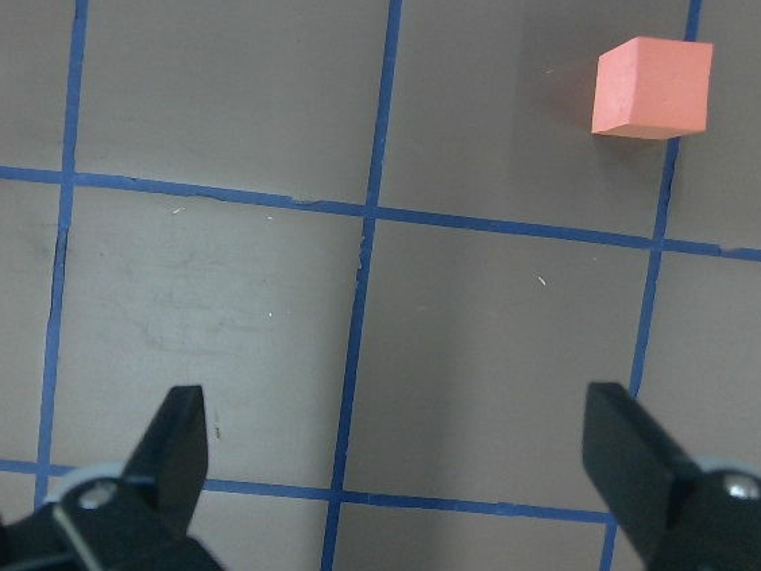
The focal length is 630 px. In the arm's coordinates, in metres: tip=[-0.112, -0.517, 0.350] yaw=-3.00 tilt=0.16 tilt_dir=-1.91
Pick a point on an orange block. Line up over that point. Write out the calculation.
Orange block: at (653, 78)
Where the gripper would land: (339, 266)
Error right in the picture ≈ 0.223 m
Error up in the picture ≈ 0.136 m
Picture right, in the arm's axes = (cos(yaw), sin(yaw)) = (cos(-3.00), sin(-3.00)) = (-0.990, -0.141)
Picture up, in the arm's axes = (-sin(yaw), cos(yaw)) = (0.141, -0.990)
Move = error right · picture right + error up · picture up = 0.223 · (-0.990, -0.141) + 0.136 · (0.141, -0.990) = (-0.202, -0.166) m
Goal = tip + move = (-0.112, -0.517) + (-0.202, -0.166) = (-0.314, -0.683) m
Length of the move = √((-0.202)² + (-0.166)²) = 0.261 m
Lined up already (within 0.02 m)? 0.261 ≥ 0.02, so no
